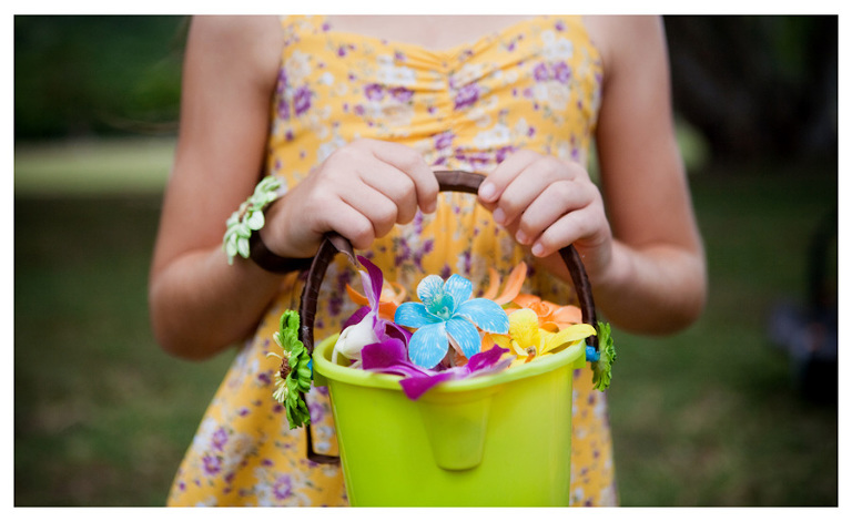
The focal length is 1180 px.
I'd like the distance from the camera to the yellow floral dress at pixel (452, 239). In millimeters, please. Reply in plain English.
Looking through the camera, the yellow floral dress at pixel (452, 239) is about 843 millimeters away.

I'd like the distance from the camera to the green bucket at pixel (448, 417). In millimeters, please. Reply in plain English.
Looking through the camera, the green bucket at pixel (448, 417) is about 639 millimeters away.

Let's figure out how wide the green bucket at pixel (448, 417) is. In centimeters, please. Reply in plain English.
The physical width of the green bucket at pixel (448, 417) comes out to 18.4 centimeters.

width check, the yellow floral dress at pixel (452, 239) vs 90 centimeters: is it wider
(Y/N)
N

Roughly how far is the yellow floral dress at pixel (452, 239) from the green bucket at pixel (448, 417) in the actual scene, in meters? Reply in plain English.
Between the yellow floral dress at pixel (452, 239) and the green bucket at pixel (448, 417), the distance is 0.227 meters.

